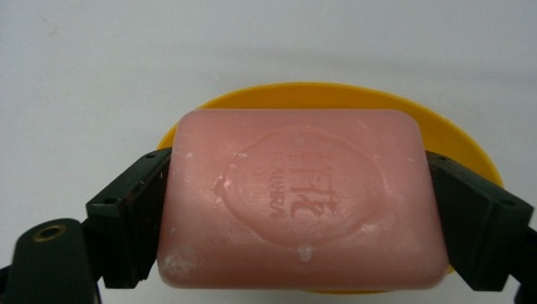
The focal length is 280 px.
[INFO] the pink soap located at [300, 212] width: 4.9 cm
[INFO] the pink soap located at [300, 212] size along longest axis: 7.4 cm
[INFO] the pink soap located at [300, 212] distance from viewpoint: 7.0 cm
